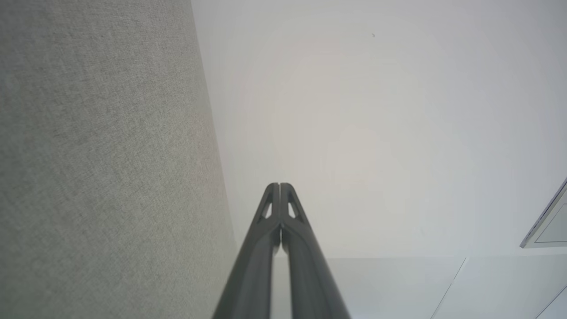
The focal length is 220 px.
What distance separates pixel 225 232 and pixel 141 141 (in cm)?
29.1

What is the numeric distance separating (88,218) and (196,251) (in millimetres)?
174

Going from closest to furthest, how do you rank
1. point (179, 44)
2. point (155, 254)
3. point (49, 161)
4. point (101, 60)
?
point (49, 161), point (101, 60), point (155, 254), point (179, 44)

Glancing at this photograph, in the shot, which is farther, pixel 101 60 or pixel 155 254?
pixel 155 254

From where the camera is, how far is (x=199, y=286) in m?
0.301

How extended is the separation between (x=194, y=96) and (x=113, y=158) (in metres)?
0.173

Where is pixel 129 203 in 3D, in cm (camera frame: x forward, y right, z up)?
(17.6, -12.8, -4.4)

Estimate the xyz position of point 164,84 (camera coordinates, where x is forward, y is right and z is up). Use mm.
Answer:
(235, -131, 73)

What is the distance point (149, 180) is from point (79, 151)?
0.071 metres

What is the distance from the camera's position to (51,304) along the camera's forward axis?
4.52 inches

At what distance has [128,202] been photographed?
0.573 feet

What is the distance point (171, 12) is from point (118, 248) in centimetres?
26.6

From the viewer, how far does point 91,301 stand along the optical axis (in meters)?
0.140

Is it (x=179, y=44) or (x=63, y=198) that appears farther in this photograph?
(x=179, y=44)

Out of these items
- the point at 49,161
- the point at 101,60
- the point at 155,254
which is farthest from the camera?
the point at 155,254

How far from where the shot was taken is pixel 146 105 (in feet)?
0.668

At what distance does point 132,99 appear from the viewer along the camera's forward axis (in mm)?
185

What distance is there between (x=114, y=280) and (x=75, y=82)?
5.74 inches

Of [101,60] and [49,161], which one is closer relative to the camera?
[49,161]

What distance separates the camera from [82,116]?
0.139 m

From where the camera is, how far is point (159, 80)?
22.7cm

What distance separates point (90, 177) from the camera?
14.3 centimetres

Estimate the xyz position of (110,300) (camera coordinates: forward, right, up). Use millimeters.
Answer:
(155, -132, -114)
